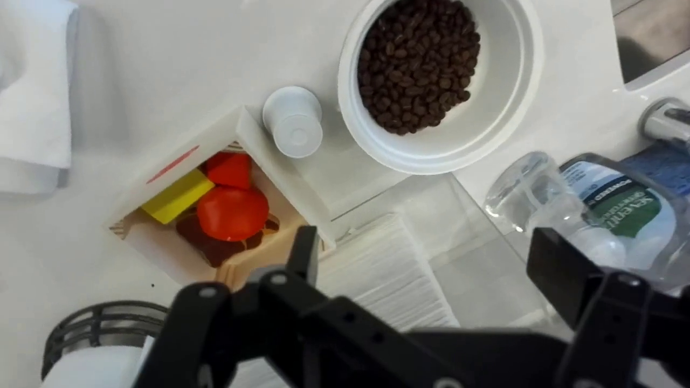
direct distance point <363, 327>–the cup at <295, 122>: 22.9 centimeters
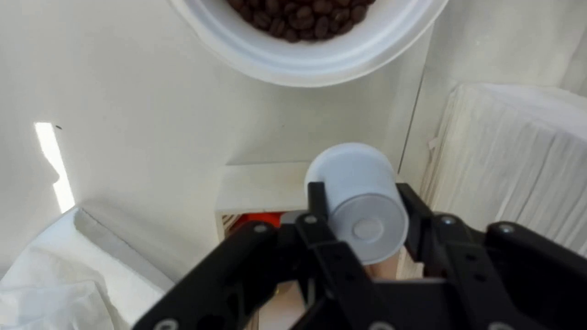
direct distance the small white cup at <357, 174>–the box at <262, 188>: 9.4 centimeters
